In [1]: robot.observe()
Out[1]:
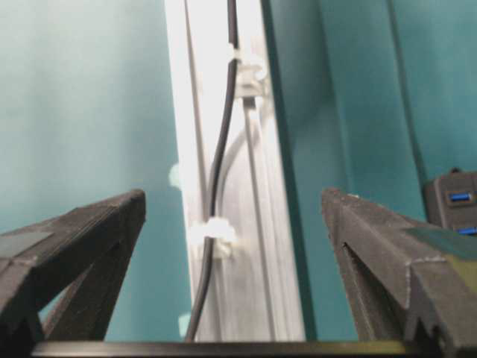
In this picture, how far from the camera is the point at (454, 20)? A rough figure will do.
around 336 mm

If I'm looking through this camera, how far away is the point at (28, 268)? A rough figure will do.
around 81 mm

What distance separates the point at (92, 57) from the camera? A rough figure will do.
around 331 mm

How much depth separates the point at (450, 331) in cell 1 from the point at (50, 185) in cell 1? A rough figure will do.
around 244 mm

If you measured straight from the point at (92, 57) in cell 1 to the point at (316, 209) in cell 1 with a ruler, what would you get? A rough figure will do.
around 183 mm

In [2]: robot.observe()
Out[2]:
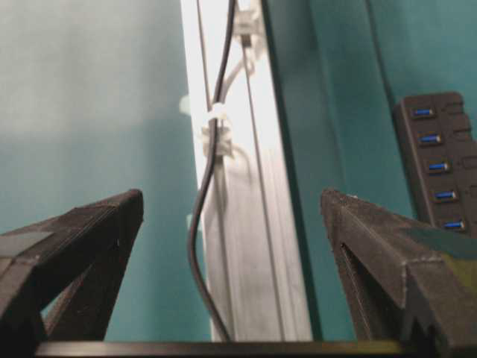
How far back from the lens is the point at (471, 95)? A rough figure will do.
around 370 mm

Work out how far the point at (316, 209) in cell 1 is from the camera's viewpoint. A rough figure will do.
around 306 mm

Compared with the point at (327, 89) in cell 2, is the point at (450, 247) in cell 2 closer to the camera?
yep

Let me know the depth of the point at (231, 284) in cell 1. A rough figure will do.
around 272 mm

